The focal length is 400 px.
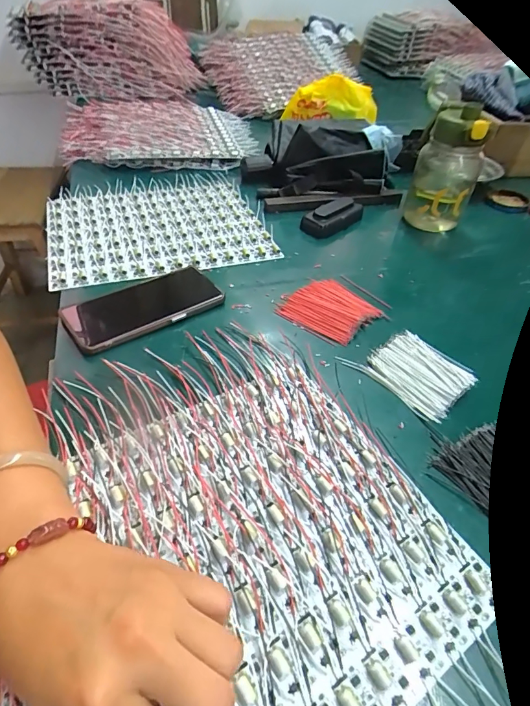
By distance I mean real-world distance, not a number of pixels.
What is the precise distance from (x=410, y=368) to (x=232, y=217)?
359 mm

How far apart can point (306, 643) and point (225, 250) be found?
44.0 cm

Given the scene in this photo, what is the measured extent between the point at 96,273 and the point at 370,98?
602 millimetres

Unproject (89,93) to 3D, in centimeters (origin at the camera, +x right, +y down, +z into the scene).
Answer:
(-43.5, -64.4, 98.9)

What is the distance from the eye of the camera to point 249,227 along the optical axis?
580 millimetres

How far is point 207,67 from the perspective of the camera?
39.48 inches

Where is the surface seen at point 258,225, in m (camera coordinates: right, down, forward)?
(-0.009, -0.186, 0.581)

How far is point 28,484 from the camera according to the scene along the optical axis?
229 millimetres

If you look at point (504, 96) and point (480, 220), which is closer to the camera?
point (480, 220)

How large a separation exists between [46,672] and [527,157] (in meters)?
0.910

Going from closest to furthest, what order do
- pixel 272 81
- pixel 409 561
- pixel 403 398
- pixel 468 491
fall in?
pixel 409 561, pixel 468 491, pixel 403 398, pixel 272 81

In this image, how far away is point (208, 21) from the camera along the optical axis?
1168 millimetres

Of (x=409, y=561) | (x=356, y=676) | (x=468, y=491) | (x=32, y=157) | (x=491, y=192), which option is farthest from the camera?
(x=32, y=157)

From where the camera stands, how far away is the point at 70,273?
48.0 cm

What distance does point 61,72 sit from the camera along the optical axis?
3.127ft

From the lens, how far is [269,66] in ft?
3.168

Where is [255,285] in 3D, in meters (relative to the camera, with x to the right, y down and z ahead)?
(-0.012, -0.084, 0.493)

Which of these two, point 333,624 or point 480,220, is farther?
point 480,220

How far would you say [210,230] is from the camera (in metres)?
0.569

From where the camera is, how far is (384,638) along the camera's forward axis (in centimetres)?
24.0

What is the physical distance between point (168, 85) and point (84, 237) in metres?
0.717

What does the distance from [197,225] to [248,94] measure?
532 mm

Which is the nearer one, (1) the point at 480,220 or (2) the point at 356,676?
(2) the point at 356,676
